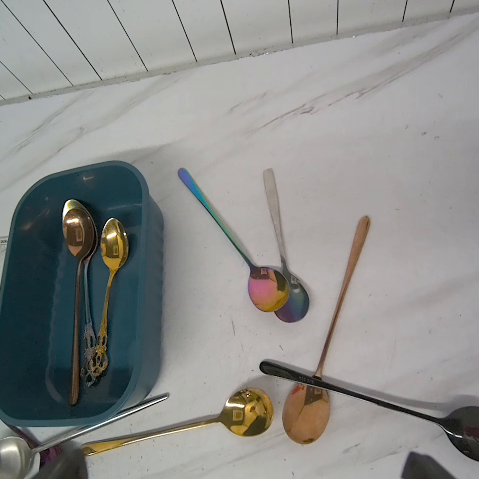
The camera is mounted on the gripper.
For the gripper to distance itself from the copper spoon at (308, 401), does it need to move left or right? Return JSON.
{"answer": "left"}
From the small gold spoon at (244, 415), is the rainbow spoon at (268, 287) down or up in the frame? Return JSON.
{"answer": "up"}
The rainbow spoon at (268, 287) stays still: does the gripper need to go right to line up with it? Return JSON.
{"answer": true}
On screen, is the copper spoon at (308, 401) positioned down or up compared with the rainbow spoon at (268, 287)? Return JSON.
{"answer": "down"}
